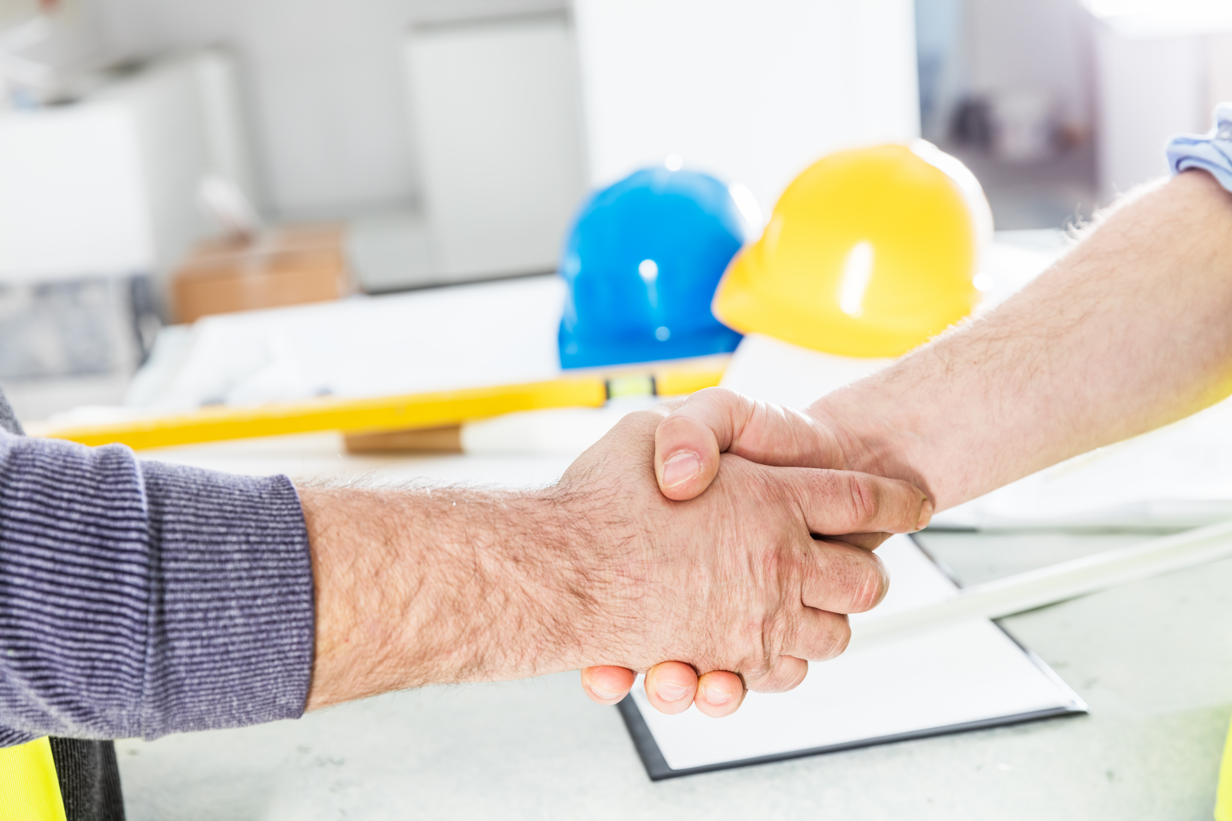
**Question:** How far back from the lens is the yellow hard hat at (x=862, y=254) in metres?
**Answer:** 1.29 metres

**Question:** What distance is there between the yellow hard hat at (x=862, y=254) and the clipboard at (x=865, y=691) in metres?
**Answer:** 0.46 metres

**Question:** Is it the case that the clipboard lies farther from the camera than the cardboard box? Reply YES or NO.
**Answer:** NO

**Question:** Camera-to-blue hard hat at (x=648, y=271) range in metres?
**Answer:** 1.54 metres

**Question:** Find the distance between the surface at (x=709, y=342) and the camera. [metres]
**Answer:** 1.57 metres

